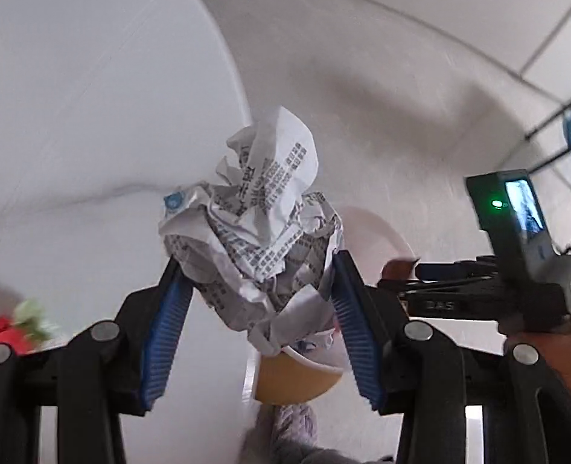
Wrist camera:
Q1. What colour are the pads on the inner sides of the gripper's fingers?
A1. Dark blue

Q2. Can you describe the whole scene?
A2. A black gripper holds a crumpled ball of printed paper in the middle of the view. A pale surface with a curved edge is on the left, and a light floor is visible beyond it. On the right, a hand is near a black device with a small lit screen.

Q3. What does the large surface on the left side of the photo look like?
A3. It is a smooth, pale grey or white surface with a rounded edge.

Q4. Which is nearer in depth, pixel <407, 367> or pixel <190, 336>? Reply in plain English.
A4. Of pixel <407, 367> and pixel <190, 336>, nearest the camera position is pixel <407, 367>.

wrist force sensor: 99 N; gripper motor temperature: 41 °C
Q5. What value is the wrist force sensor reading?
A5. 99 N

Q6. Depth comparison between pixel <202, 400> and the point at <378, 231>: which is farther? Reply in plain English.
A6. Looking at pixel <202, 400> and the point at <378, 231>, the one further back is the point at <378, 231>.

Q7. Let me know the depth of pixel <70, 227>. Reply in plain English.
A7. Looking through the camera, pixel <70, 227> is about 10.6 inches away.

